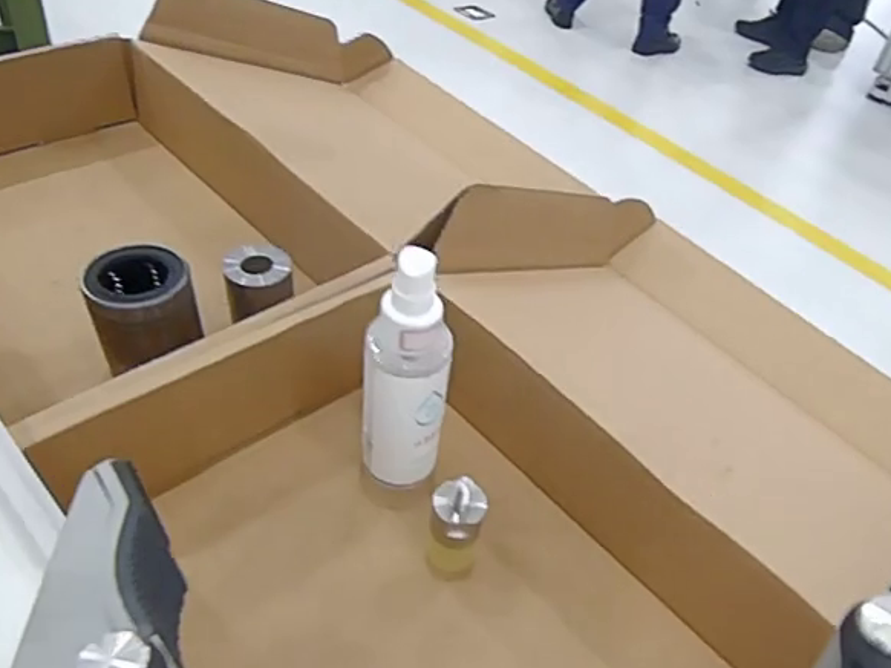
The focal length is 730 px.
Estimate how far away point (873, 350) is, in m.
1.602
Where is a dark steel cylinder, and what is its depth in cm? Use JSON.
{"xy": [138, 293], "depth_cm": 38.9}
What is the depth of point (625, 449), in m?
0.356
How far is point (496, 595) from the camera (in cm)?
36.5
